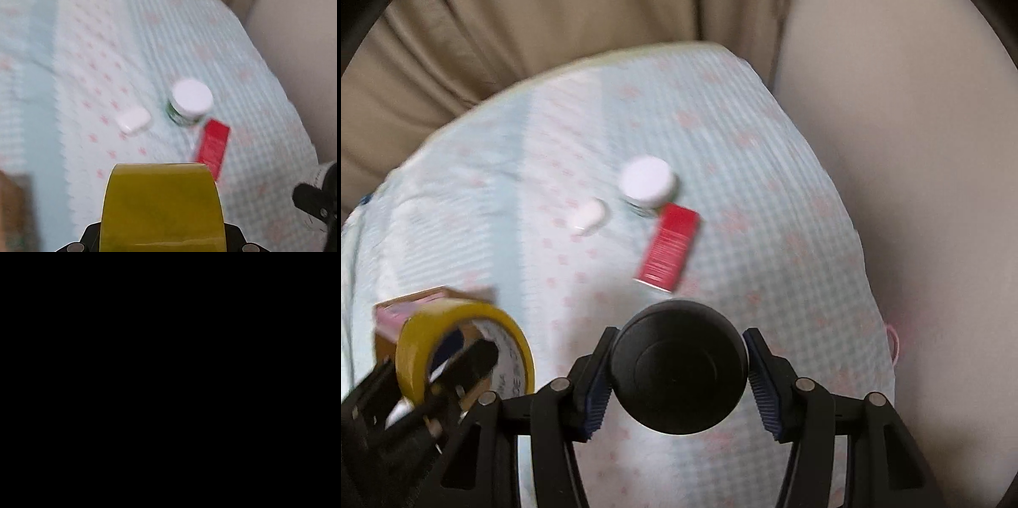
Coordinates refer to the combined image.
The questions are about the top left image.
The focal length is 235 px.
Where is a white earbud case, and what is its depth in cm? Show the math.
Location: (135, 119)
Opposite edges: (119, 127), (149, 112)
Span in pixels = √((149 − 119)² + (127 − 112)²) = 34 px
Real span ≈ 5.5 cm
Distance from the camera = focal length × real span ÷ span in pixels = 235 × 5.5 ÷ 34 = 38.0 cm
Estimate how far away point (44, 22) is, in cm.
41.8
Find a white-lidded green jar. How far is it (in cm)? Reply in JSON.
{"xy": [190, 102], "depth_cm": 35.3}
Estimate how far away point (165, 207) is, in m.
0.07
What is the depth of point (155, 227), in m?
0.06
